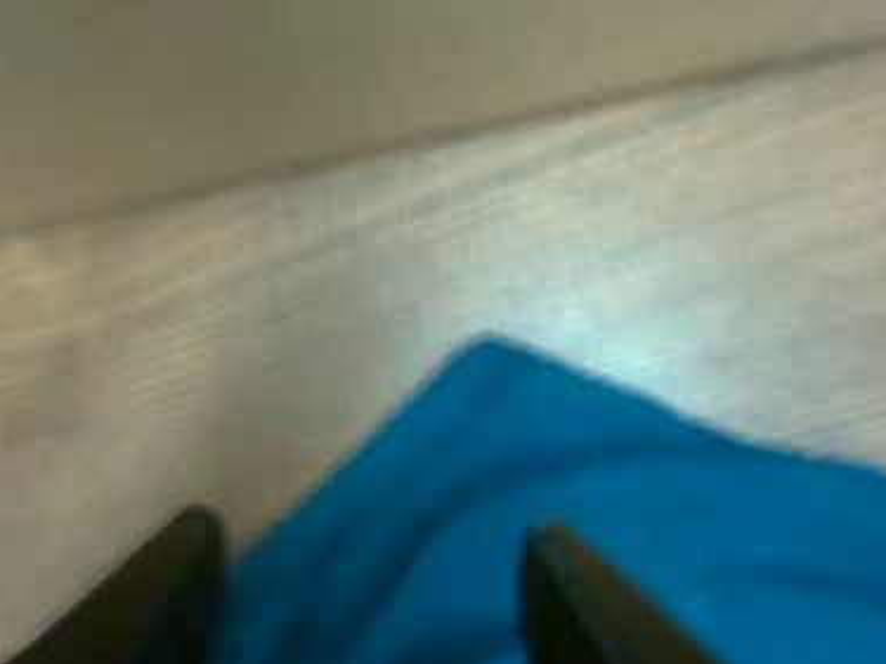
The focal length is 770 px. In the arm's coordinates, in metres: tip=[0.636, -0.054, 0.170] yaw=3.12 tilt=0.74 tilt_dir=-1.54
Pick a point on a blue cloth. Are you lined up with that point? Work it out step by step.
Blue cloth: at (856, 587)
Spot straight below the gripper: (398, 512)
Gap right in the image ~ 0.151 m
Gap up in the image ~ -0.022 m
Image right, in the arm's axes = (cos(yaw), sin(yaw)) = (cos(3.12), sin(3.12)) = (-1.000, 0.022)
Image up, in the arm's axes = (-sin(yaw), cos(yaw)) = (-0.022, -1.000)
Move = gap right * image right + gap up * image up = 0.151 * (-1.000, 0.022) + (-0.022) * (-0.022, -1.000) = (-0.151, 0.025) m
Target = tip + move = (0.636, -0.054) + (-0.151, 0.025) = (0.485, -0.029) m
Distance to move = sqrt((-0.151)**2 + 0.025**2) = 0.153 m
Lined up (within 0.02 m)? 0.153 >= 0.02, so no
